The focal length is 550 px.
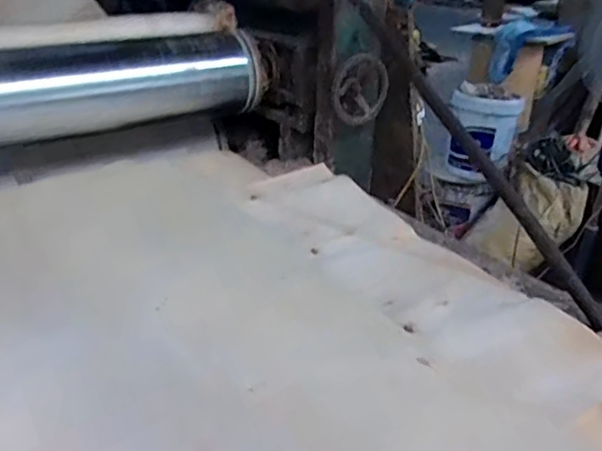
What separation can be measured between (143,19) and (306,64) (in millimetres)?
425

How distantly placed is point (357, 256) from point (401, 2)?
0.757 metres

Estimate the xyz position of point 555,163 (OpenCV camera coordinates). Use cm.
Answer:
(107.0, -26.2, 230.5)

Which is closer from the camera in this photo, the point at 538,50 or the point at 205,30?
the point at 205,30

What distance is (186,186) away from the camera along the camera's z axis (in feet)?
3.892

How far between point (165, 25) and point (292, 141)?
45.0cm

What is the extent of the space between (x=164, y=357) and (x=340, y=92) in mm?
840

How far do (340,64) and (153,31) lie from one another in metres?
0.474

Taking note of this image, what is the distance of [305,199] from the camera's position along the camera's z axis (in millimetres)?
1195

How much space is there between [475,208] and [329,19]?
65.21 inches

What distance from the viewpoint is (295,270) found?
2.961ft

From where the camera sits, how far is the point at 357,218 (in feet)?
3.757

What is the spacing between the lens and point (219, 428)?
0.556 m

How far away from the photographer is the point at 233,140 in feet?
5.995

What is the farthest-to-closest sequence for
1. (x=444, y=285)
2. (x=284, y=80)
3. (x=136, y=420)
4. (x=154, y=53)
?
(x=284, y=80), (x=154, y=53), (x=444, y=285), (x=136, y=420)

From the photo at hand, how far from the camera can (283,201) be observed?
1187 millimetres

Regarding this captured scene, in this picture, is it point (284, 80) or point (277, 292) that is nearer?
point (277, 292)

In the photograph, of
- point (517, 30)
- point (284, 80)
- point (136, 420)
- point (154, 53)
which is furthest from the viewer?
point (517, 30)

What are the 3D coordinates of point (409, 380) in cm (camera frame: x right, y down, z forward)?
(12.5, 17.8, 62.9)

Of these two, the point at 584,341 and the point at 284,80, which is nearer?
the point at 584,341

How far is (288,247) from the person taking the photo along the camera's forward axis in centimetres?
102.9

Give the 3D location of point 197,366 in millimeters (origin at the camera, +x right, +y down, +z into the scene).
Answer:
(-119, 162, 630)

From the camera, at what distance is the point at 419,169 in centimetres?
156.1
